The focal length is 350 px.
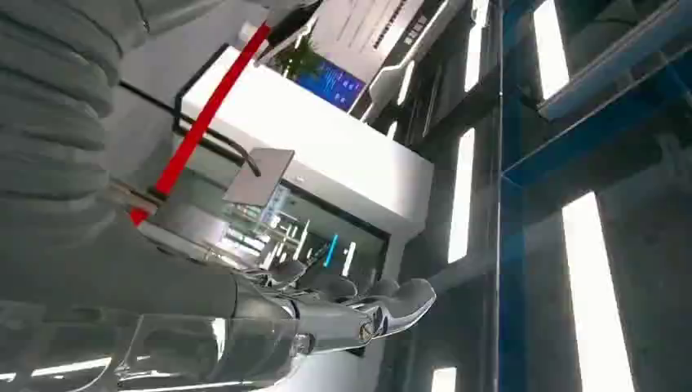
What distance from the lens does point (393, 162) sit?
3584 millimetres

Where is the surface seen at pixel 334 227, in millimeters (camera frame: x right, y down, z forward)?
(-133, 310, 3833)

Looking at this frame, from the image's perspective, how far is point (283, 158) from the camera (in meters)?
1.594

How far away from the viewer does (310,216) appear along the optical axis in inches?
149.37

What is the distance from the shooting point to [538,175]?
2.242 metres

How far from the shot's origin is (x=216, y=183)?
3.483 meters

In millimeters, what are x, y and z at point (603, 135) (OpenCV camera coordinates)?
(1442, -354, 1967)

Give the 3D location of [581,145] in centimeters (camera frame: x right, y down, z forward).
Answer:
(136.3, -30.9, 203.7)

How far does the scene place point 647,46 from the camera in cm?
184.4

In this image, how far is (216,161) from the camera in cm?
349.9

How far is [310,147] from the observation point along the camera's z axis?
338.0cm

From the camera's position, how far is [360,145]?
3.553 m
